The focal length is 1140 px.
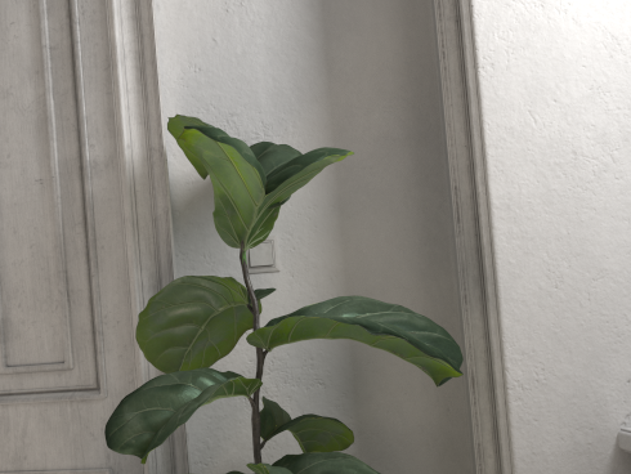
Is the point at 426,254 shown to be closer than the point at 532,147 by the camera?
No

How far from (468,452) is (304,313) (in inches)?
24.4

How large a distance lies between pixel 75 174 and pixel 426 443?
3.26 feet

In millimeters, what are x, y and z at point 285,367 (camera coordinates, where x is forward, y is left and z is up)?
(2504, 67, -288)

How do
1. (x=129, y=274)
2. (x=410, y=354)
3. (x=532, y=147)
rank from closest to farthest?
(x=410, y=354) → (x=532, y=147) → (x=129, y=274)

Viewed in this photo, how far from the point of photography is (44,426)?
256 centimetres

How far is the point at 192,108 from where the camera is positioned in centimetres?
253

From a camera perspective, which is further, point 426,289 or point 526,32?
point 426,289

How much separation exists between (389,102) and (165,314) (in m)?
0.70

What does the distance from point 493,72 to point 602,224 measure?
0.35m

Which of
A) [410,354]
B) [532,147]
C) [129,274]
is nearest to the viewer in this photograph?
[410,354]

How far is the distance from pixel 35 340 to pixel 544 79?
1.26 metres

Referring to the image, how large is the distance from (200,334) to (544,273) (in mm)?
698

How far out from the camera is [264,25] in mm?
2561

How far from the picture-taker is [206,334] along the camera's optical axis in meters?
2.37

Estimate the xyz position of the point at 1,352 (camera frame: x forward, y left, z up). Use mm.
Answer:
(2614, 731, -268)

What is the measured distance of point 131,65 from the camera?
99.3 inches

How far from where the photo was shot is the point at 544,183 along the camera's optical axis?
221cm

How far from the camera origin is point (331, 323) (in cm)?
207

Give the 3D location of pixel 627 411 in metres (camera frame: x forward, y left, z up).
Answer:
(2.19, -0.59, -0.33)

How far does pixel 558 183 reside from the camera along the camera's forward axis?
87.0 inches

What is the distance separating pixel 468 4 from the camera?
2233mm
